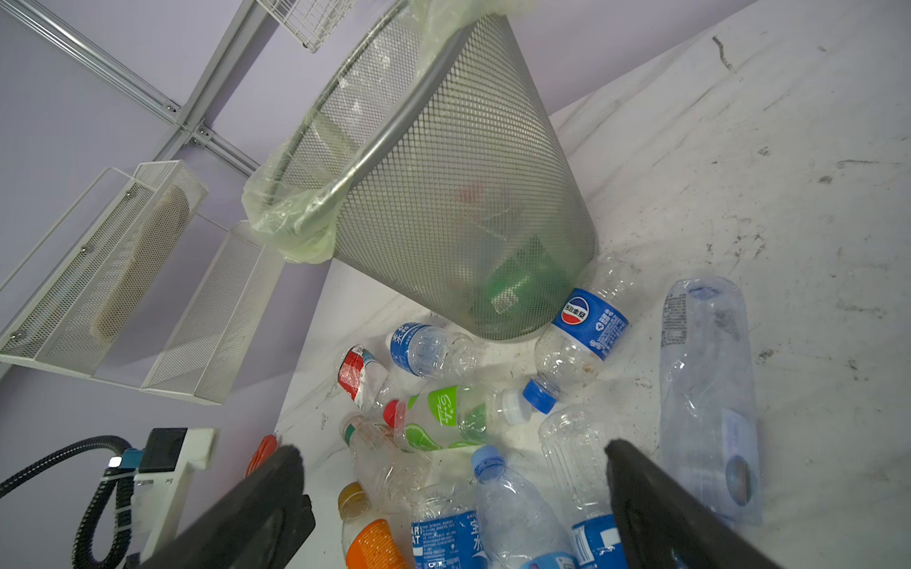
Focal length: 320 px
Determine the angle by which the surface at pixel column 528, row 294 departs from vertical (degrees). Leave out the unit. 2
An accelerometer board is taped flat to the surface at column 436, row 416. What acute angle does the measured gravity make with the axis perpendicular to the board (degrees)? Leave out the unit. 6
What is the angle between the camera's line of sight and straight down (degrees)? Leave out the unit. 49
